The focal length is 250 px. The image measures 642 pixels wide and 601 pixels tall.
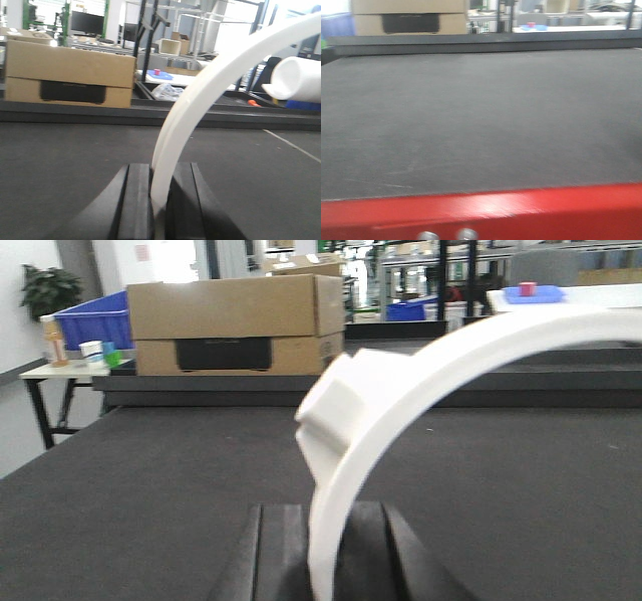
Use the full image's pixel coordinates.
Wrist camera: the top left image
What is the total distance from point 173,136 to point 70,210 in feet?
1.78

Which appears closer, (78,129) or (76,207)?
(76,207)

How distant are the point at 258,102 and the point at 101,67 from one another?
122.5 cm

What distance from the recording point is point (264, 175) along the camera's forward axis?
0.84 m

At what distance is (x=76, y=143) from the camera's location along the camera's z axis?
83.0 cm

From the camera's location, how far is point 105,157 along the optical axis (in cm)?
77.5

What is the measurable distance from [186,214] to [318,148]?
1348 millimetres

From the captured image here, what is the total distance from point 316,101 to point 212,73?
1.80 metres

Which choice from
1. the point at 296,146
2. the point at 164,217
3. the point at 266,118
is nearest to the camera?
the point at 164,217

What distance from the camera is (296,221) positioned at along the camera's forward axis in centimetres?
64.3

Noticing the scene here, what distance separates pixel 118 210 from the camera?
3.09 inches

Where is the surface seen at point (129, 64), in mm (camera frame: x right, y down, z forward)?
(-100, -178, 989)

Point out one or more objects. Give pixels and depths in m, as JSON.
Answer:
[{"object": "flat white strip", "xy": [200, 95], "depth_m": 0.087}]

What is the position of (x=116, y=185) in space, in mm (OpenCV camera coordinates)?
(-14, 28, 90)

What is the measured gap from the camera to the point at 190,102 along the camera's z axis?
0.09m

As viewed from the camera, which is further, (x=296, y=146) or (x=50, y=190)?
(x=296, y=146)

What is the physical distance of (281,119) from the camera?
4.304ft

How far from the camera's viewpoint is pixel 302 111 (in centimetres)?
152.3
